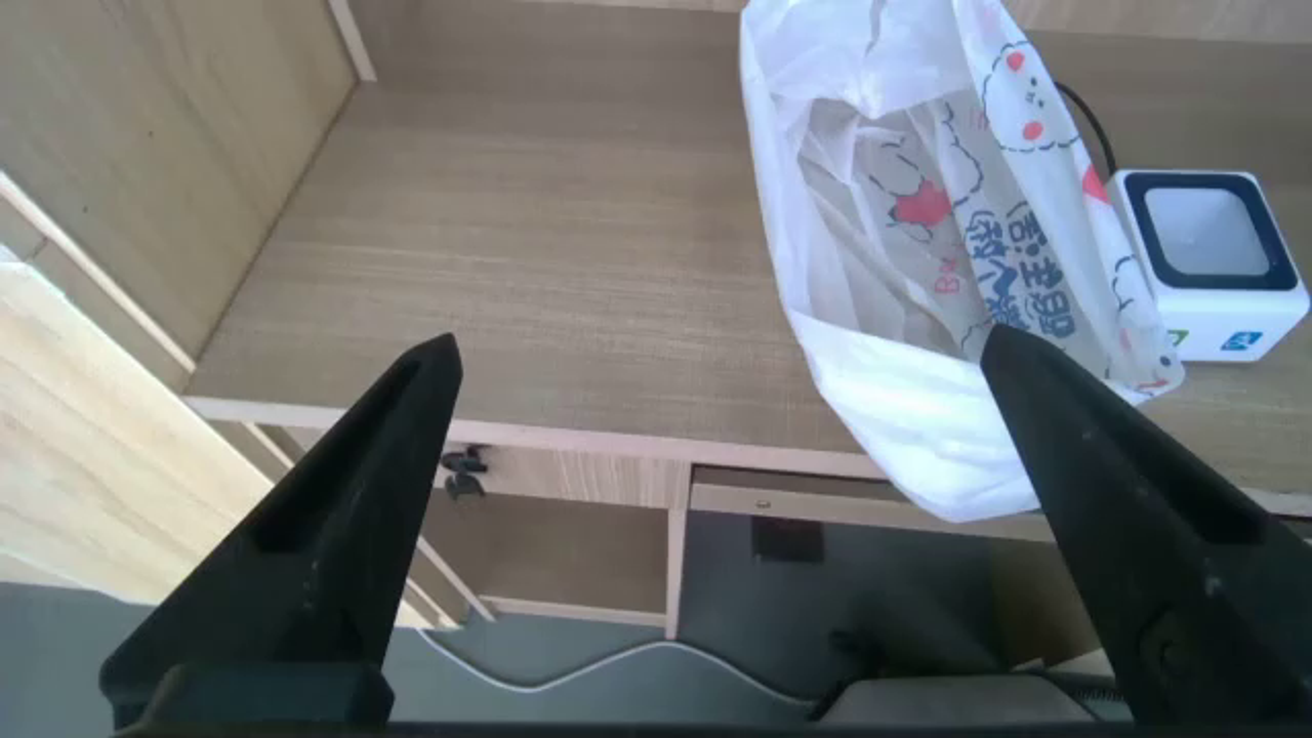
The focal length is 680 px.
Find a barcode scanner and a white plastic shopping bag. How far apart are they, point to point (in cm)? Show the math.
Barcode scanner: at (1210, 244), depth ≈ 40.7 cm
White plastic shopping bag: at (925, 244), depth ≈ 47.1 cm
Gap across the image ≈ 14.9 cm
Depth gap = 47.1 − 40.7 = 6.4 cm
Distance = √(gap across the image² + depth gap²) = √(14.9² + 6.4²) = 16.2 cm
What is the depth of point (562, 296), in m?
0.452
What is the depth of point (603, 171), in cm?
52.2
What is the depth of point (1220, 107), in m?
0.581
